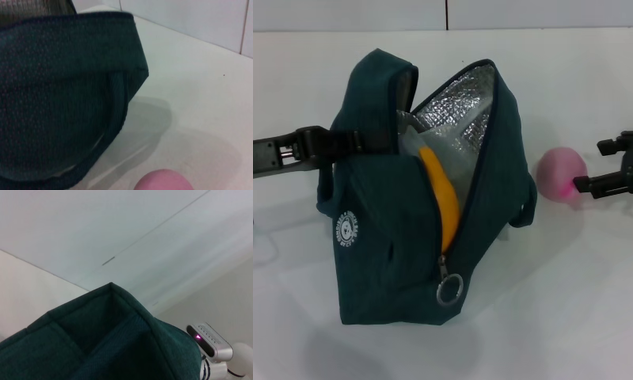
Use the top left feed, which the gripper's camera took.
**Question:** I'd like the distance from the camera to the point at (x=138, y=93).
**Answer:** I'd say 38.2 centimetres.

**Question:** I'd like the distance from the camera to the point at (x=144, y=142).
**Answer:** I'd say 30.1 centimetres.

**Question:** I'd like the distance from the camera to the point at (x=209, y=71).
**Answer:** I'd say 40.9 centimetres.

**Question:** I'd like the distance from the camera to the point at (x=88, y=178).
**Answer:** I'd say 26.8 centimetres.

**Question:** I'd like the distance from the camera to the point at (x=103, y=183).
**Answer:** I'd say 26.2 centimetres.

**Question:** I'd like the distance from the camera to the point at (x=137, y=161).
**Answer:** I'd say 28.0 centimetres.

